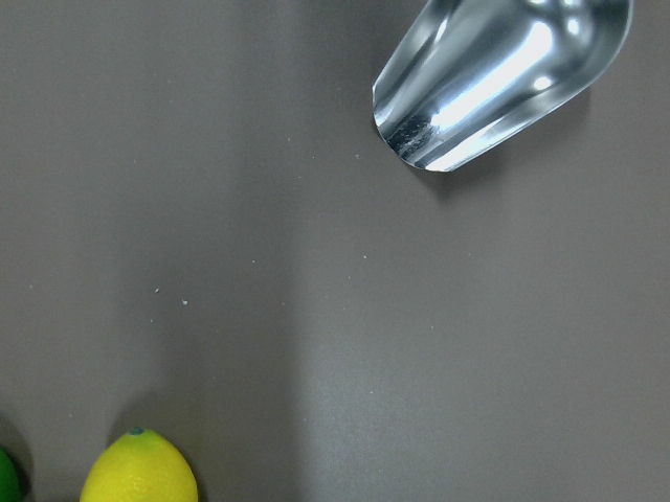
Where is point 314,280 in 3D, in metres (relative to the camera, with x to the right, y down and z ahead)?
(-0.014, 0.020, 0.311)

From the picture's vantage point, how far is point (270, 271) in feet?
1.023

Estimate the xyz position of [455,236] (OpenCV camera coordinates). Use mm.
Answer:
(76, -8, 307)

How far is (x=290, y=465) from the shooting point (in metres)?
0.320

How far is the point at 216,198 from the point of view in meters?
0.310

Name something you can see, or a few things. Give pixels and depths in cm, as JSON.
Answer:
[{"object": "lemon", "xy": [139, 469], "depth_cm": 27.2}]

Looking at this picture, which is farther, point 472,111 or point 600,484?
point 600,484

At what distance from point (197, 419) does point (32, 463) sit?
0.388 ft

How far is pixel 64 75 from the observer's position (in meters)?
0.308

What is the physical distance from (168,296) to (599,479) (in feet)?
0.999

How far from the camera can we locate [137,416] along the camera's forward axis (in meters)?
0.321

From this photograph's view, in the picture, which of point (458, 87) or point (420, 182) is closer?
point (458, 87)

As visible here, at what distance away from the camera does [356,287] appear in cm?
31.1

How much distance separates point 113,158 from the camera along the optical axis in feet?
1.019

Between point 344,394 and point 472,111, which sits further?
point 344,394

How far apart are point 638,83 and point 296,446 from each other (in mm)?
315

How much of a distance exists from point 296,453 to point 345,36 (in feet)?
0.885

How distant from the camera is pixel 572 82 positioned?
0.269 metres
